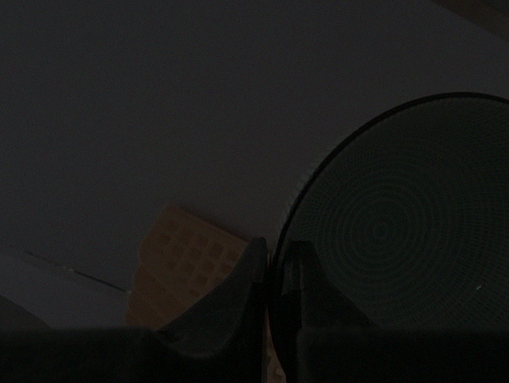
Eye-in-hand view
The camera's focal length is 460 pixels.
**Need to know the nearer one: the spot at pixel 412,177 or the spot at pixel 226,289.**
The spot at pixel 226,289.

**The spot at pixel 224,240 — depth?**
Approx. 0.585 meters.

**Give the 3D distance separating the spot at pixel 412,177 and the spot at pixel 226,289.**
Approx. 0.086 meters.

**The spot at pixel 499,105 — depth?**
Approx. 0.130 meters.

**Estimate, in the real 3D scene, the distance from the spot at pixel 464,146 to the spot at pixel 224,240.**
Approx. 0.458 meters.

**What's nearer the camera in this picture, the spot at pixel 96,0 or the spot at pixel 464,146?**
The spot at pixel 464,146.

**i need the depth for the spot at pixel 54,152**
Approx. 0.601 meters.

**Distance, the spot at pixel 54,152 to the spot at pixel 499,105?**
Approx. 0.573 meters.

